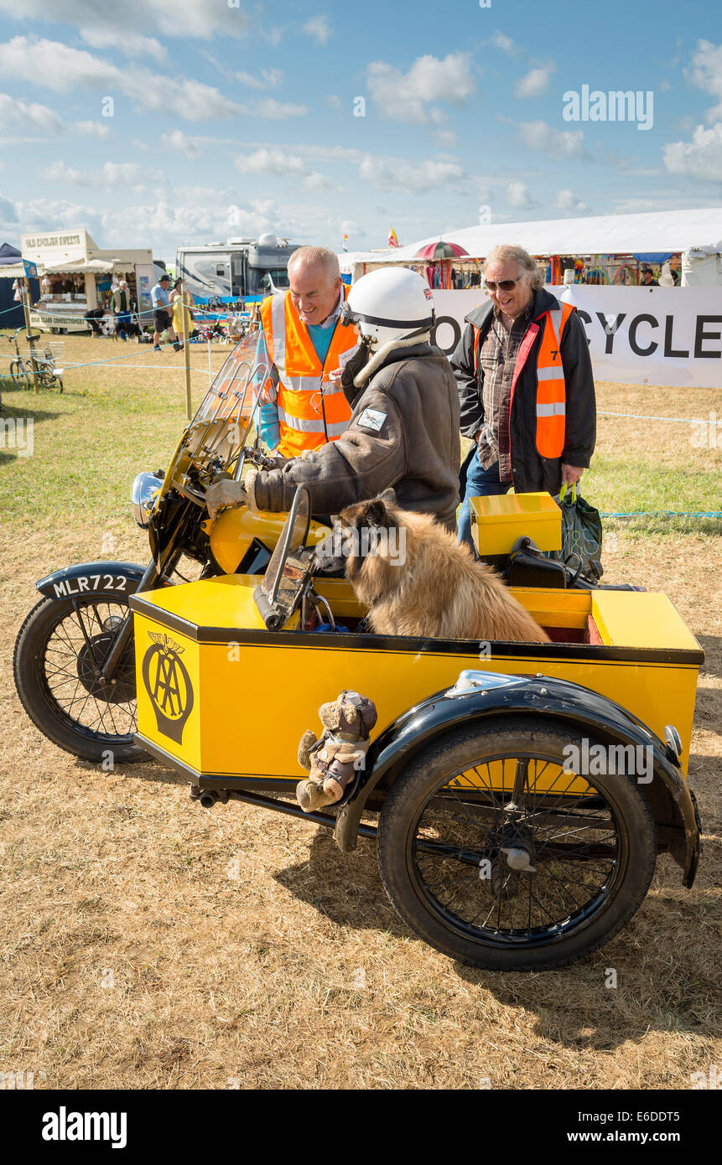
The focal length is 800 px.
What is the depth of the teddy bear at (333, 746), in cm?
230.9
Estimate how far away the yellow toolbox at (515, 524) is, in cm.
328.9
